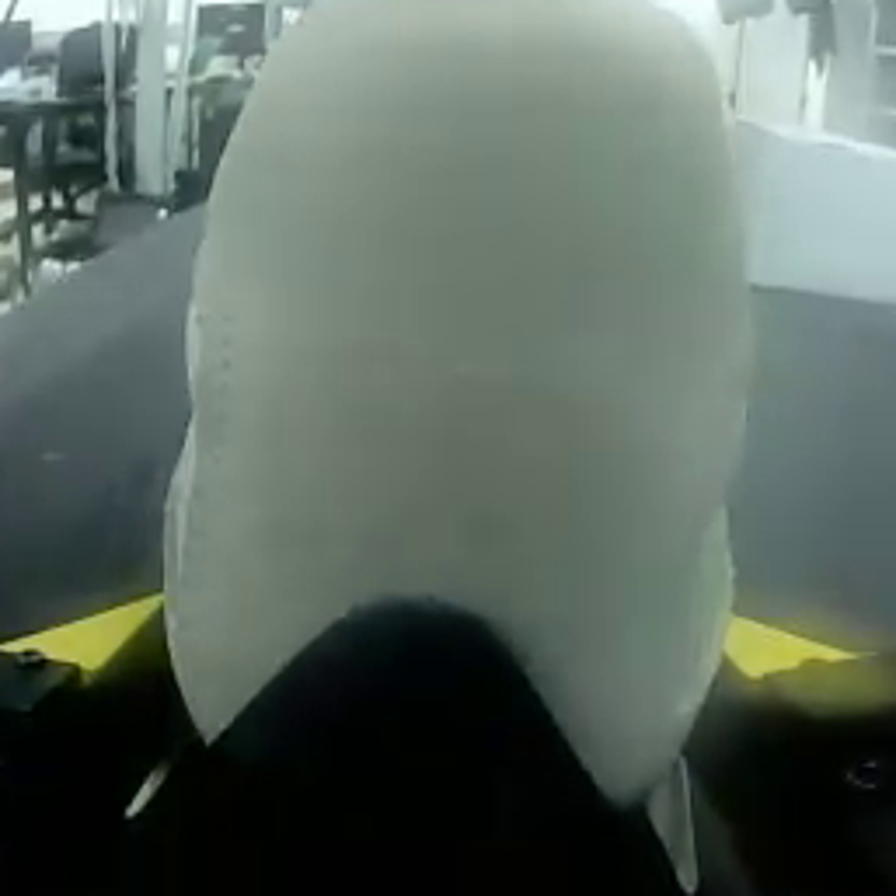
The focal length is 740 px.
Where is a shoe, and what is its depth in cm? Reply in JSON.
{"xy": [461, 378], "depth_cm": 6.3}
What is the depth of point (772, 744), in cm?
6.6
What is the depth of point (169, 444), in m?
0.211
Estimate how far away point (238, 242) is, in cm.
6.6
